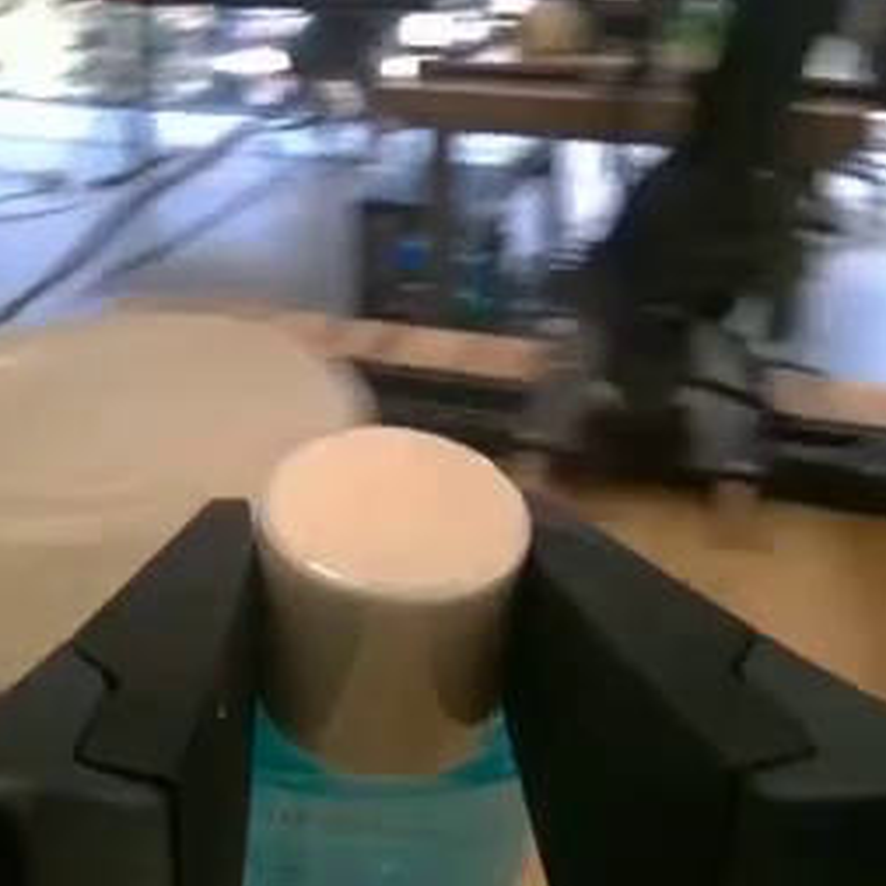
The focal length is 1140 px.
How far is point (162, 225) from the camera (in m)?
4.130
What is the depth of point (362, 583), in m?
0.087
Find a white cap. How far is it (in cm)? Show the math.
Location: (390, 516)
Edges: (392, 428), (392, 772)
Size in pixels = 772 - 428 = 344 px
True size ~ 2.9 cm
Depth = focal length * true size / size in pixels = 1140 * 2.9 / 344 = 9.6 cm
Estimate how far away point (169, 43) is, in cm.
480.4
